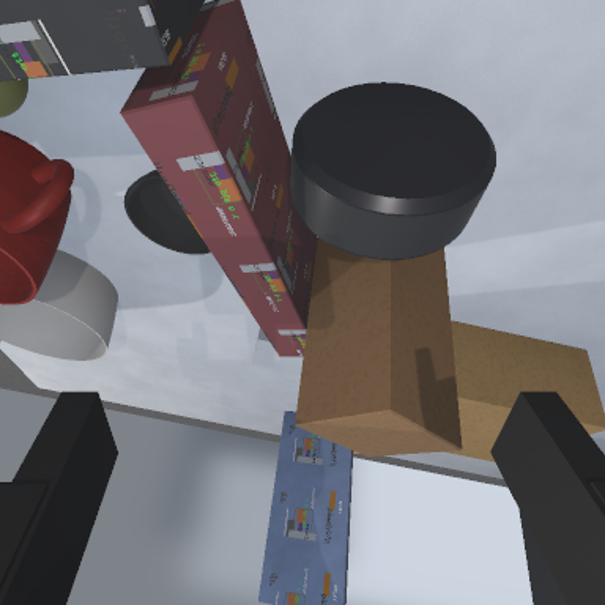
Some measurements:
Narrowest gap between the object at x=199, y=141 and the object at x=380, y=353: 1 cm
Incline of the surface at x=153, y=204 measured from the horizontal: 1 deg
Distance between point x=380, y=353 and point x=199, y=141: 11 cm
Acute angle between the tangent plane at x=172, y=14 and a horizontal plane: 90 deg
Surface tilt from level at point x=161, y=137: 0 deg
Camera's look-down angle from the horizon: 33 deg
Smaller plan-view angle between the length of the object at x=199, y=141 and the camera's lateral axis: 76 deg
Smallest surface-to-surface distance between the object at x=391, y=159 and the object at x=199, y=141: 1 cm
